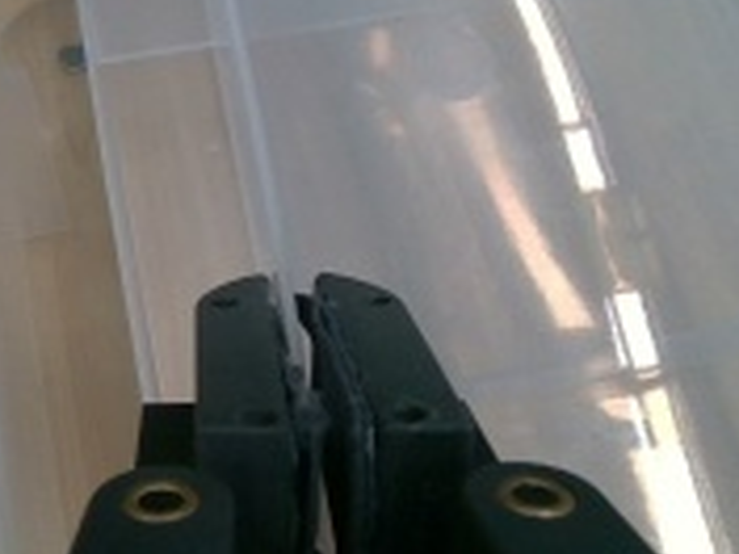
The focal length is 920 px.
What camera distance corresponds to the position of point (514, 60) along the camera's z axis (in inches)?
9.63

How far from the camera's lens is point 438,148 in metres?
0.236

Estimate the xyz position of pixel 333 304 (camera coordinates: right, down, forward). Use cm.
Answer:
(-0.5, 0.3, 10.8)

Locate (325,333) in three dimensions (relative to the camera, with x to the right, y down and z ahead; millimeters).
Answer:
(-5, 6, 98)

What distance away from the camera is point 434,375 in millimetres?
88

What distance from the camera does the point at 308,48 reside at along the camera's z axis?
0.231 m

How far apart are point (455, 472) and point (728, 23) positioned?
0.710 ft

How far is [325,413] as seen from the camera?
3.50 inches

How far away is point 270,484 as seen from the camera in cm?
7.8

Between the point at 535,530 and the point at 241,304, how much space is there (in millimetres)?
54

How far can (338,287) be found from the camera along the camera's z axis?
0.381 ft

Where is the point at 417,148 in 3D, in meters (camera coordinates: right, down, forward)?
(0.011, -0.032, 0.234)

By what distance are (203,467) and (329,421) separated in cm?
1.5

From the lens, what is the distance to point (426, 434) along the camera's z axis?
79 mm

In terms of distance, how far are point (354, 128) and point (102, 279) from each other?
0.103 m

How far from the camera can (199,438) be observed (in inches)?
3.02
